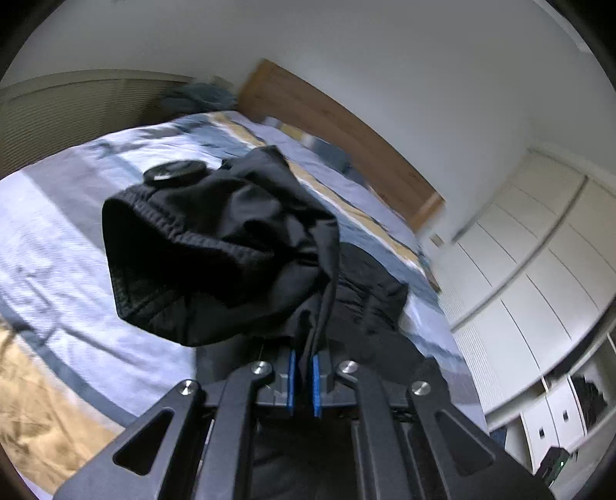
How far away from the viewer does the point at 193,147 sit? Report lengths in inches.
Approximately 28.2 inches
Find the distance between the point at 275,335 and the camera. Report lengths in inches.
Approximately 3.5 inches
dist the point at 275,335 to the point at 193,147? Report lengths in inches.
Approximately 33.6 inches
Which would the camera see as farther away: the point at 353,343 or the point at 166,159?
The point at 166,159
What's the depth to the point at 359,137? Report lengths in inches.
Approximately 66.2 inches
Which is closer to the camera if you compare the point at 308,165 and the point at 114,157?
The point at 114,157
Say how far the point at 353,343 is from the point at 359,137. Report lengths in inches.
Approximately 66.6 inches
